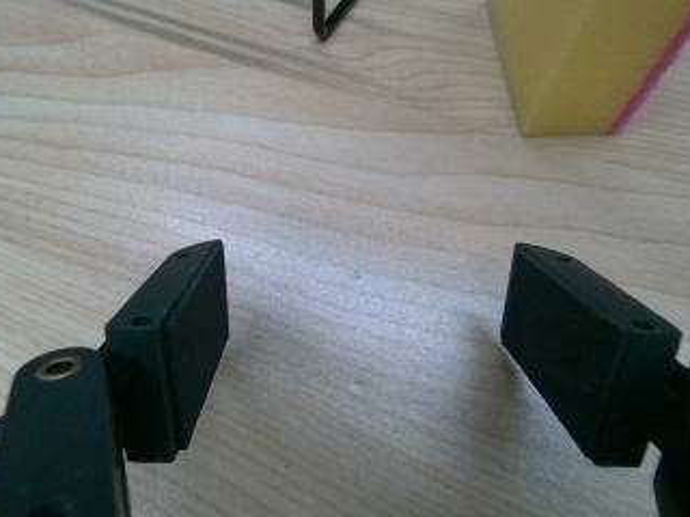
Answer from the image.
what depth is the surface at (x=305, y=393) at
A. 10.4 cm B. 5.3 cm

A

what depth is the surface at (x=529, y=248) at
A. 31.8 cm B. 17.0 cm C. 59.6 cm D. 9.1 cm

D

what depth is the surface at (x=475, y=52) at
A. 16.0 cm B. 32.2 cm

A

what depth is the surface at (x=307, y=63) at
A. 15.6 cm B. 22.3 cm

A

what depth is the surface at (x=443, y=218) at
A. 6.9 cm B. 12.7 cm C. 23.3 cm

B

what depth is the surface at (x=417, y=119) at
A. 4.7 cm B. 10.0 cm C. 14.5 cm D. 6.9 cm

C

